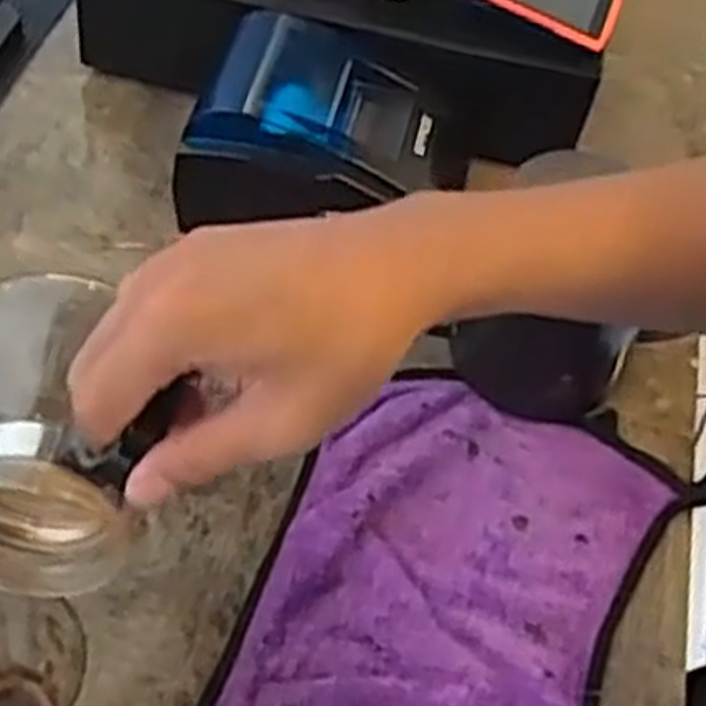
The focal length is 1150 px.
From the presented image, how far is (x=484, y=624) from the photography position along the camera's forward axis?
23.99 inches

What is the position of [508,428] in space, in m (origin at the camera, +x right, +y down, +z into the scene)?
(0.088, 0.042, 0.685)

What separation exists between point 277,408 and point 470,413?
314 millimetres

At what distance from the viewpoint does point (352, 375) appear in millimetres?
389

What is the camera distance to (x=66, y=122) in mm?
790

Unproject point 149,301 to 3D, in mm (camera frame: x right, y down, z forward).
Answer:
(-70, -18, 390)

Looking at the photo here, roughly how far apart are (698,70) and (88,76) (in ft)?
1.571

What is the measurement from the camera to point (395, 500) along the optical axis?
0.641m

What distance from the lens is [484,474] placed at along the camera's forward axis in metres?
0.662

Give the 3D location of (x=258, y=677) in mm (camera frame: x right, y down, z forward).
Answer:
(-48, 157, 578)

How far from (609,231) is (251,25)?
0.404m

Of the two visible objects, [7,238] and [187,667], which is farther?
[7,238]

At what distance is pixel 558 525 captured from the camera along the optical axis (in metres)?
0.650

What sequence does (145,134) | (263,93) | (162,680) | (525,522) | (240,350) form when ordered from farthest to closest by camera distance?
(145,134) → (263,93) → (525,522) → (162,680) → (240,350)

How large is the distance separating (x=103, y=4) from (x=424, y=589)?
44.8 cm

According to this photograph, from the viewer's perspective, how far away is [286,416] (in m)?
0.388

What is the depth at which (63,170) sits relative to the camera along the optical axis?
76.4cm

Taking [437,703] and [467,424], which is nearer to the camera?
[437,703]

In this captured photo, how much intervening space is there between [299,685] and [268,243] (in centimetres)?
26.2

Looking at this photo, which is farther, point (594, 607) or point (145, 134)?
point (145, 134)

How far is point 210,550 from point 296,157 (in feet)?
0.759

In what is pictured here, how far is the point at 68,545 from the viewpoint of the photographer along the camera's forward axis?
1.561 ft

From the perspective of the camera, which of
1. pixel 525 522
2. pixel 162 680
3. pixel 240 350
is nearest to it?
pixel 240 350
